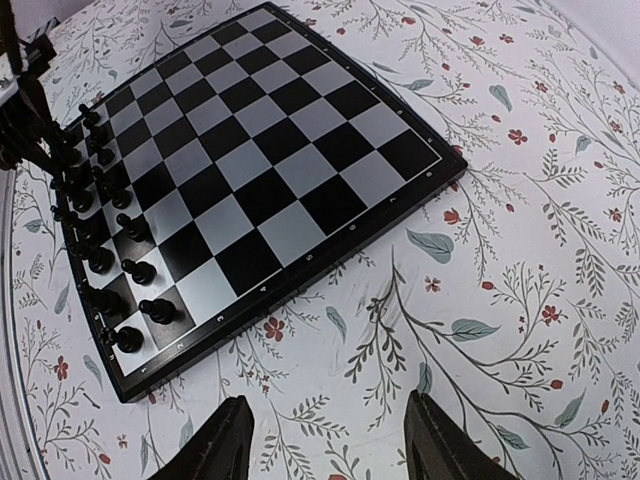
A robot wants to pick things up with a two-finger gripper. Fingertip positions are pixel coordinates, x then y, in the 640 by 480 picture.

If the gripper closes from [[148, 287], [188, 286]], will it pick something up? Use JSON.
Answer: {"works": false, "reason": "misses"}

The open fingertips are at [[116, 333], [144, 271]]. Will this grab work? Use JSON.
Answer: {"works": false, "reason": "blocked"}

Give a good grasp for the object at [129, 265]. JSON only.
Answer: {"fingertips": [[138, 299], [142, 243]]}

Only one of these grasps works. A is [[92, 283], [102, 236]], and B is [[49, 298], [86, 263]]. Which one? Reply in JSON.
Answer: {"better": "A", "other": "finger_hits_object"}

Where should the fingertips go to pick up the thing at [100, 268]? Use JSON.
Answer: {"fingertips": [[76, 279], [116, 237]]}

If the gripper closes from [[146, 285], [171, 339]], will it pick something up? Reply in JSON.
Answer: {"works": true}

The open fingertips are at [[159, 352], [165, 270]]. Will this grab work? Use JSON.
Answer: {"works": true}

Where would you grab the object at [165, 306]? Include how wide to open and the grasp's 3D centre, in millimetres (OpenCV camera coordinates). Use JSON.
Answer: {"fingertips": [[151, 337], [165, 284]], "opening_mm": 35, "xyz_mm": [-102, 45, 192]}

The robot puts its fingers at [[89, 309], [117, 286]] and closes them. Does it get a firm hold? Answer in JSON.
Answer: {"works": true}

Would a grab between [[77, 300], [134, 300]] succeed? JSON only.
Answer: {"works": true}

